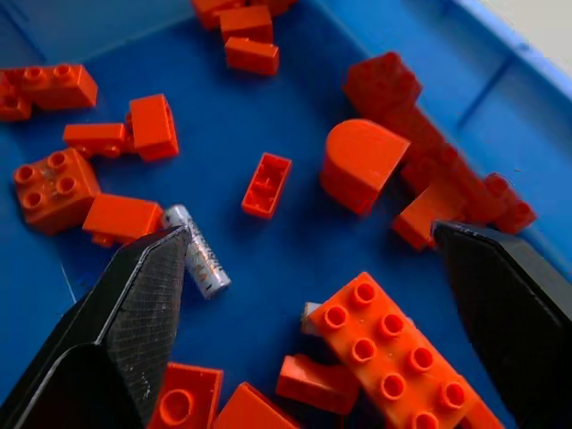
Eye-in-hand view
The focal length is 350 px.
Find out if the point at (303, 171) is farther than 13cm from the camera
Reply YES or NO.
YES
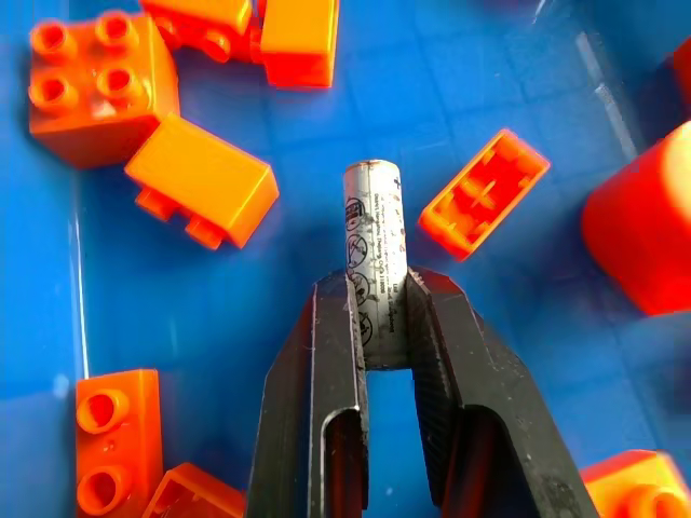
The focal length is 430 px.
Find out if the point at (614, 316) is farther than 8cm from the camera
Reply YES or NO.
YES
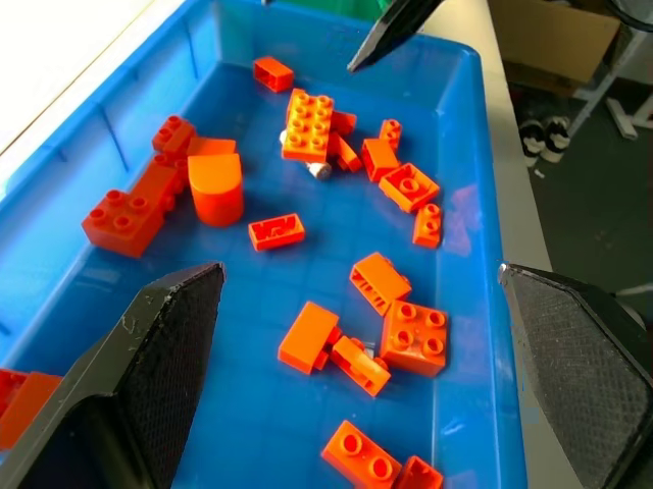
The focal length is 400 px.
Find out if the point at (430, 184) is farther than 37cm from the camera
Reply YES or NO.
NO
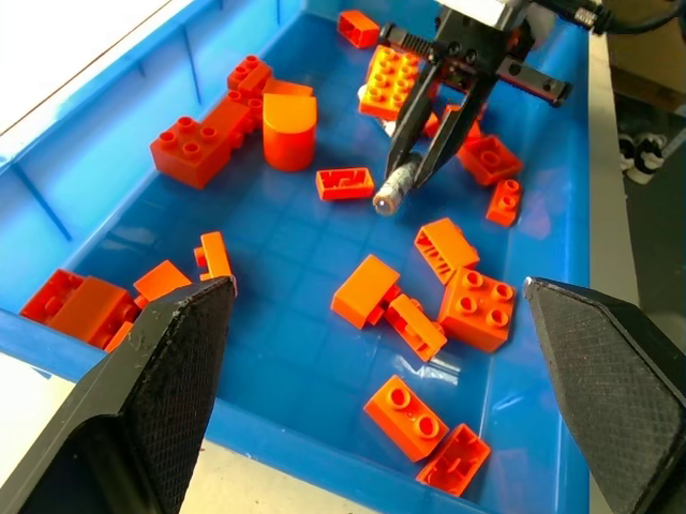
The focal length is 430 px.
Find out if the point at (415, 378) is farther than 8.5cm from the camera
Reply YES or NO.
YES
